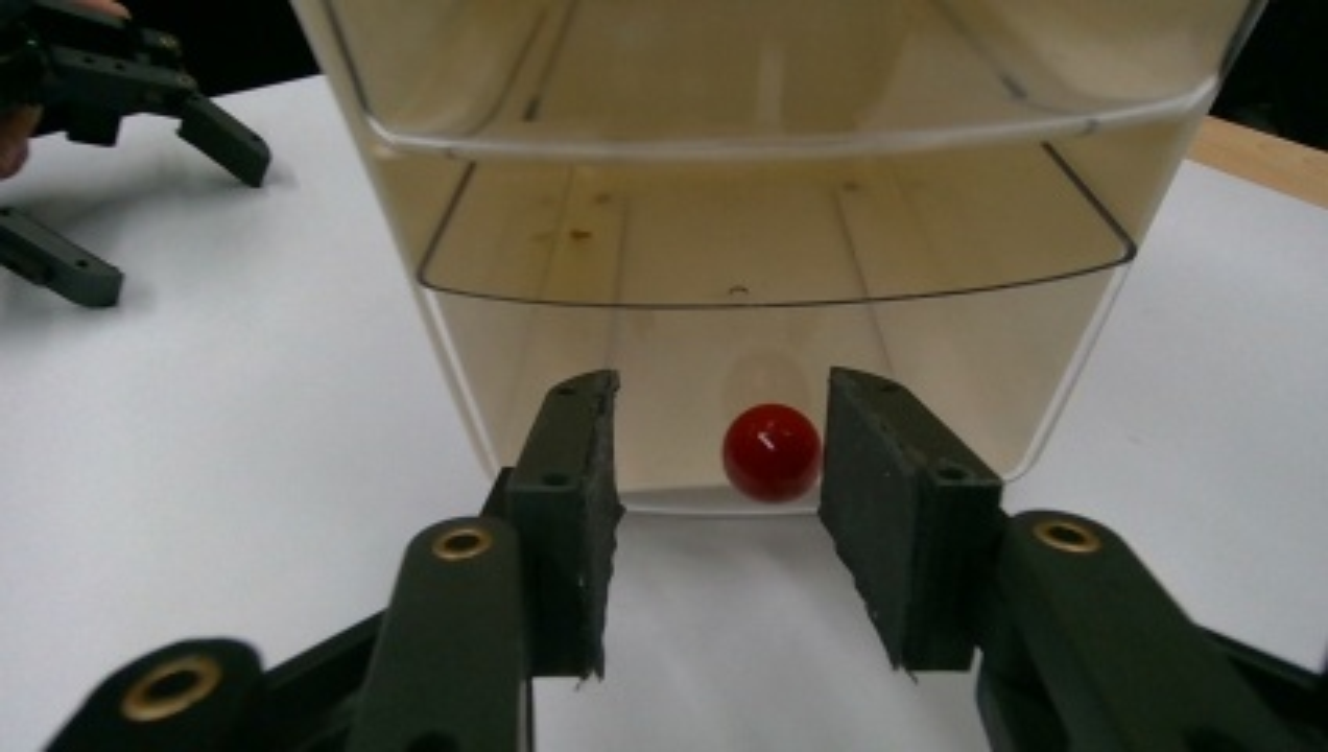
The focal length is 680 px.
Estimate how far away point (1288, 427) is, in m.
0.190
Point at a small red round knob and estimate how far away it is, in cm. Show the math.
Pixel: (775, 455)
Edges: (725, 454), (819, 454)
Apparent span = 819 - 725 = 94 px
Actual span ≈ 1.5 cm
Depth = focal length × actual span / apparent span = 680 × 1.5 / 94 = 10.9 cm
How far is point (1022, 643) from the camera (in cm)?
6.8
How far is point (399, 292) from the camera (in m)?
0.256
